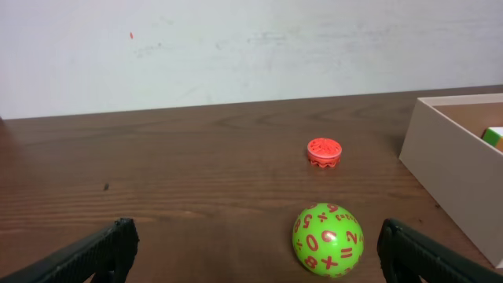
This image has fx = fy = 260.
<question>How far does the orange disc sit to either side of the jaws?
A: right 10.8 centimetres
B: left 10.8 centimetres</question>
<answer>A</answer>
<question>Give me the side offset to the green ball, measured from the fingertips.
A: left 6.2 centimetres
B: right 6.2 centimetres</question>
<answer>B</answer>
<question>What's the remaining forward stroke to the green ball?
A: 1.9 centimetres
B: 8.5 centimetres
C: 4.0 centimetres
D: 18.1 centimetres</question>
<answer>B</answer>
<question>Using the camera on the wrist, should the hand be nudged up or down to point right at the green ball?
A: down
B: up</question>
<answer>A</answer>
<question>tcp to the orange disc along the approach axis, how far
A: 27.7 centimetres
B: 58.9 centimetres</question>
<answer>A</answer>
